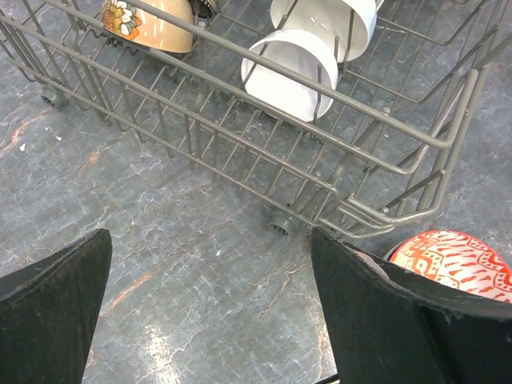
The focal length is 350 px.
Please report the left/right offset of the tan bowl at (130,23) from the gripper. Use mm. 87 millimetres to the left.
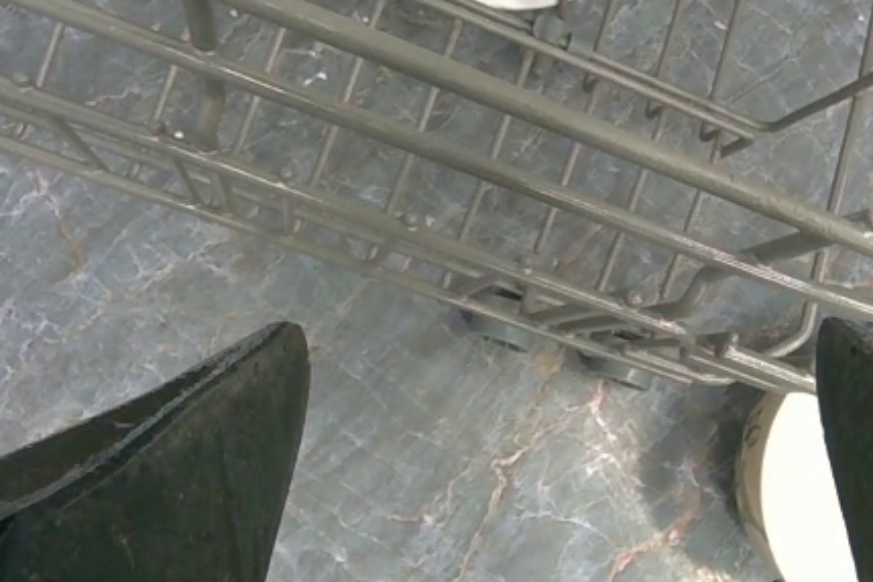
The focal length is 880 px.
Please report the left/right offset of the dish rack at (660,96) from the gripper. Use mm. 45 millimetres to the right.
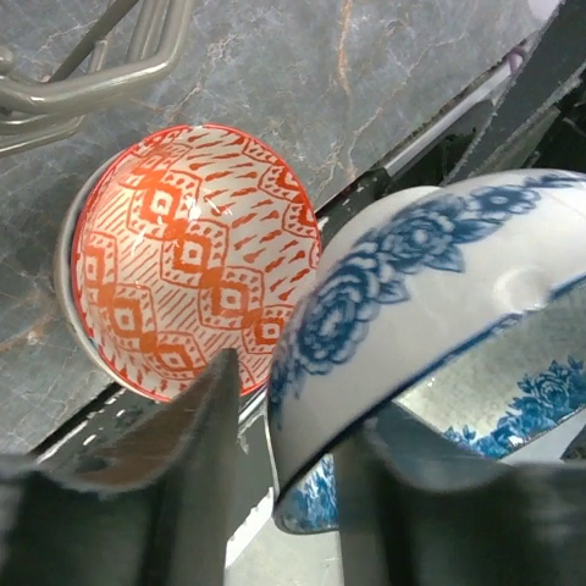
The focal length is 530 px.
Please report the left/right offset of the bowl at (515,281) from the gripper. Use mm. 36 millimetres to the right.
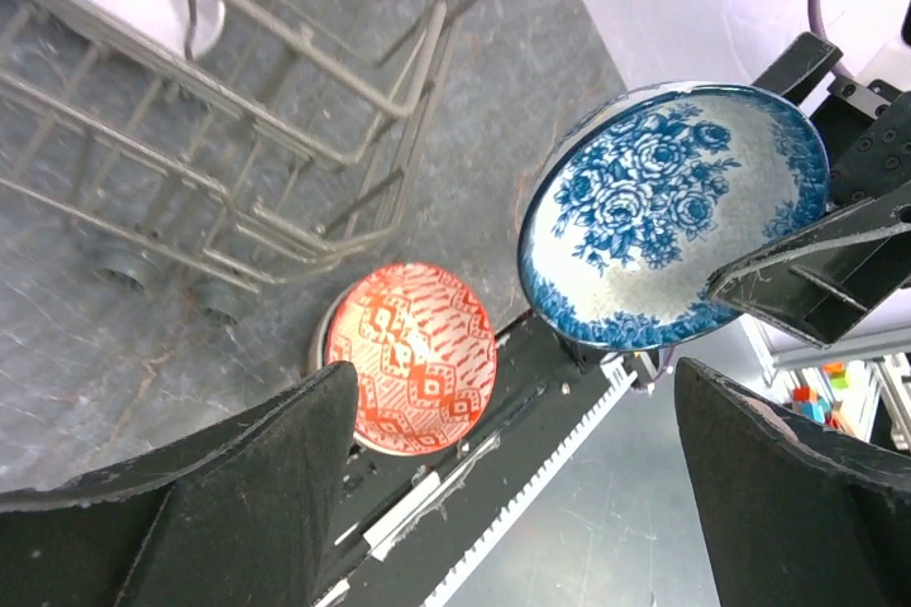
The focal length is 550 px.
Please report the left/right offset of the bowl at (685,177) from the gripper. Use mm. 68 millimetres to the right.
